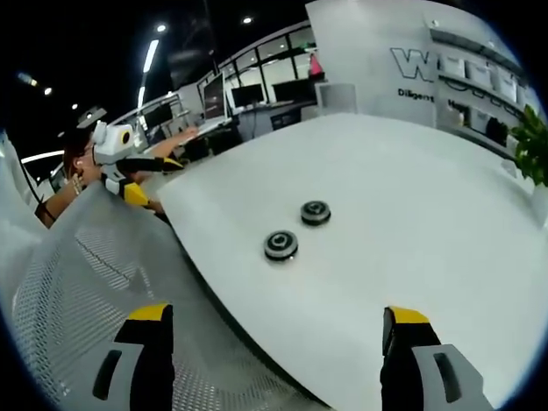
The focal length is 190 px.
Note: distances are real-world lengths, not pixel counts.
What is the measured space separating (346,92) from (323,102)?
11.00 inches

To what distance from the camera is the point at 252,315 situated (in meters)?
0.166

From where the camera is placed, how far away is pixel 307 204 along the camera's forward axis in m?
0.273

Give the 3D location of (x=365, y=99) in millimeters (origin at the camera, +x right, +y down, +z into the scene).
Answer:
(1213, -1465, 1992)

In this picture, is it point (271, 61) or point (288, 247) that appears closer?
point (288, 247)

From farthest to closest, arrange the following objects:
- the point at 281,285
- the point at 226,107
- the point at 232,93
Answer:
the point at 232,93 > the point at 226,107 > the point at 281,285

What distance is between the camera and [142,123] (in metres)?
3.966

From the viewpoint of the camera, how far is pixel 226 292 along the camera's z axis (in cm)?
19.6

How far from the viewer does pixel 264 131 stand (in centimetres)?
228.3

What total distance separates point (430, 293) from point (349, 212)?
0.169 m

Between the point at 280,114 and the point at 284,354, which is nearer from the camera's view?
the point at 284,354

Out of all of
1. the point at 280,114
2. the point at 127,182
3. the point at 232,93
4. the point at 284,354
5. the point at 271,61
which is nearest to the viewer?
the point at 284,354

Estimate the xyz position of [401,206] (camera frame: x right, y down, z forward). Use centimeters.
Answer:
(20.9, -0.2, 25.4)

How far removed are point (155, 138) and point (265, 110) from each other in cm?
271.6

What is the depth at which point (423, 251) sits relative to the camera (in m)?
0.176

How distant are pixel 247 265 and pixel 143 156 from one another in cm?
29.9

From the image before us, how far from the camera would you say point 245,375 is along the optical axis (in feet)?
0.372

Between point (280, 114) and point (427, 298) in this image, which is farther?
point (280, 114)

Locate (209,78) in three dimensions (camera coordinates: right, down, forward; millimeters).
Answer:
(-1935, -3825, 4331)

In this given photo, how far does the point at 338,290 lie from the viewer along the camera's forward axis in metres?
0.171

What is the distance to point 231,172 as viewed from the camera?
0.502 metres

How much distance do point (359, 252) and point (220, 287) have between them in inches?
6.89

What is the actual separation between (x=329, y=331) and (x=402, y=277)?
0.103 m
